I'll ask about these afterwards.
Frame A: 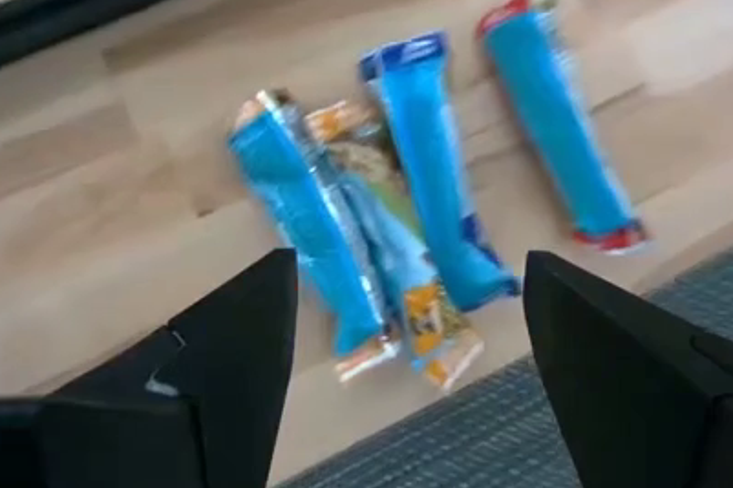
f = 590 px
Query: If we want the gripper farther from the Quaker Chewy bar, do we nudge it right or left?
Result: Left.
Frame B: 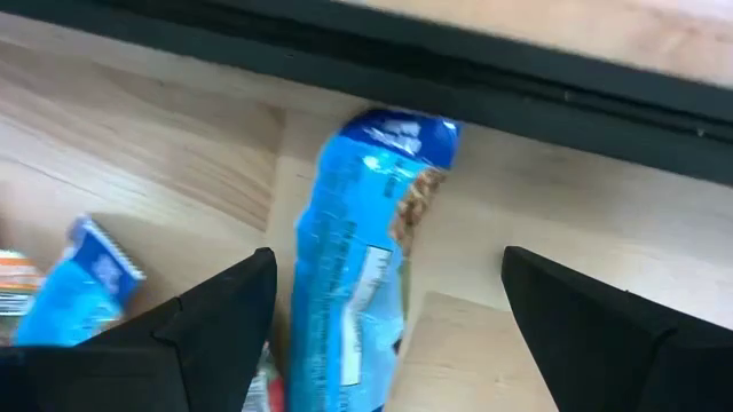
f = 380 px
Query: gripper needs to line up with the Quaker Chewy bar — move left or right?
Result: Left.
